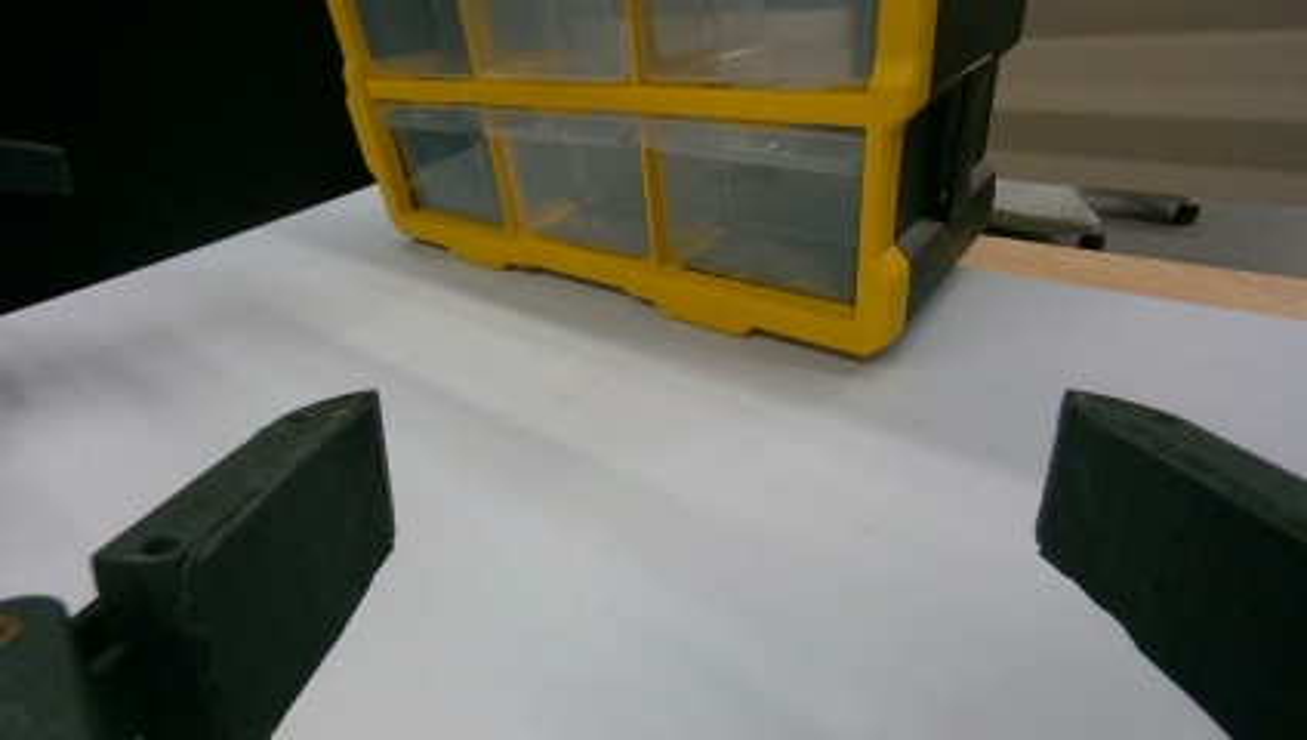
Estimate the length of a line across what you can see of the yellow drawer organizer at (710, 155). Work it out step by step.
Physical size ~ 40.9 cm
Opposite edges: (377, 177), (991, 177)
Size in the image = 991 - 377 = 614 px
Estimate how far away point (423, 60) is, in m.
0.420
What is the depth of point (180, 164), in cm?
128.5
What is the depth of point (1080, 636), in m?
0.185
